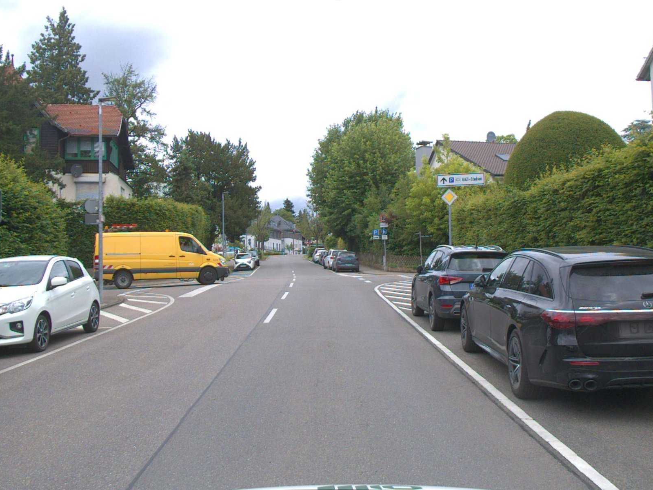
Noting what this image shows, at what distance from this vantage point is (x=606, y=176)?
12174 mm

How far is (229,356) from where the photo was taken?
9.40m

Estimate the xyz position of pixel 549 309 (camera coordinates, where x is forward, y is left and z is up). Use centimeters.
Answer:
(610, -208, -57)

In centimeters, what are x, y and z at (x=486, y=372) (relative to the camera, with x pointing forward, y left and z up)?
(823, -200, -152)

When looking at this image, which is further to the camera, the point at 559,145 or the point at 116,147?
the point at 116,147

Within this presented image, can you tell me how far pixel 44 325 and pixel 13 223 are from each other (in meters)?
8.18

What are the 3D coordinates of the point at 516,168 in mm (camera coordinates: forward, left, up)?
(18500, -5359, 2049)

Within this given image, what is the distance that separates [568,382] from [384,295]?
1459 cm

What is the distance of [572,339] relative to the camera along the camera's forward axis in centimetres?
591

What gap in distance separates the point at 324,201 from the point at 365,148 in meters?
9.97

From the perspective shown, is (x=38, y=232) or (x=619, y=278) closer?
(x=619, y=278)

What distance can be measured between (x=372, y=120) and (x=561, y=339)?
209 ft

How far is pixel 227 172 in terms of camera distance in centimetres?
6469

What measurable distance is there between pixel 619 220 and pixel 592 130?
688 centimetres

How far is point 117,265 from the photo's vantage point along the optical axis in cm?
2863

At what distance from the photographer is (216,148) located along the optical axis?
62326mm

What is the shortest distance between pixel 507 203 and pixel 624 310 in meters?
13.0

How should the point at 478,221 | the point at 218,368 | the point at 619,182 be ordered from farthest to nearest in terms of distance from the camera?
1. the point at 478,221
2. the point at 619,182
3. the point at 218,368

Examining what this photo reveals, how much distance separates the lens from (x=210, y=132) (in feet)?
206

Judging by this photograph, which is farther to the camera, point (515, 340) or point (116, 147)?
point (116, 147)

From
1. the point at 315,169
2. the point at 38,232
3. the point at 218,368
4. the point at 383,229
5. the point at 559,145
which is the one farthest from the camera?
the point at 315,169

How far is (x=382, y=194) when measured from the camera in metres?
58.8

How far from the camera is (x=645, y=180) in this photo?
1080cm
